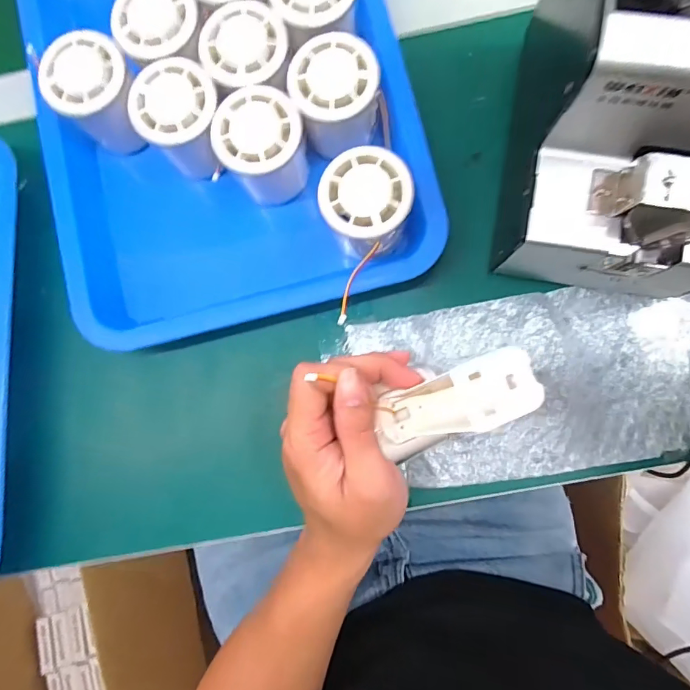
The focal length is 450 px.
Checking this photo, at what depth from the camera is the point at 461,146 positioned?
1.111 feet

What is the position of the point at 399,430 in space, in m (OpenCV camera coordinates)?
(0.031, 0.049, 0.258)

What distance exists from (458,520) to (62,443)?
360 millimetres

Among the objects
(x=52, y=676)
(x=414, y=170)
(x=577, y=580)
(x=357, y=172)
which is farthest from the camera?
(x=52, y=676)

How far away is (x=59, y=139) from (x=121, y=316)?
13.9 centimetres

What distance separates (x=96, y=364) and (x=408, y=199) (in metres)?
0.263

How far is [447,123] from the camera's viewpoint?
344mm

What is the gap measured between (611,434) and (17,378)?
0.443m

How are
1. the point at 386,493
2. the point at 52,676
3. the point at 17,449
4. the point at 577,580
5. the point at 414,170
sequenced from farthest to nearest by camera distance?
1. the point at 52,676
2. the point at 577,580
3. the point at 17,449
4. the point at 414,170
5. the point at 386,493

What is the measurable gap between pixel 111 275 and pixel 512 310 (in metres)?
0.292

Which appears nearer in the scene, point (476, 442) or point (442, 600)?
point (476, 442)

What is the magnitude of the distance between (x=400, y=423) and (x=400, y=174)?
0.153m

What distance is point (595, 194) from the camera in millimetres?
248

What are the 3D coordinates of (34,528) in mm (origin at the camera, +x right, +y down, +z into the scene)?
(-230, 136, 332)

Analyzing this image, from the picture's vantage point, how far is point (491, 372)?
17.4cm

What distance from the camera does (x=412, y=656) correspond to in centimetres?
30.4

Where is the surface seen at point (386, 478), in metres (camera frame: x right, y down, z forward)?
(0.022, 0.071, 0.238)

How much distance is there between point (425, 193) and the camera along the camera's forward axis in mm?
307

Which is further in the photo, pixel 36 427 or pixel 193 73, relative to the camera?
pixel 36 427

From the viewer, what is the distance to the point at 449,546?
17.85 inches

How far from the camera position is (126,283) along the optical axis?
13.20 inches

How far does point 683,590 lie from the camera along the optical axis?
24.25 inches

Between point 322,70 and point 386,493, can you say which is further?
point 322,70
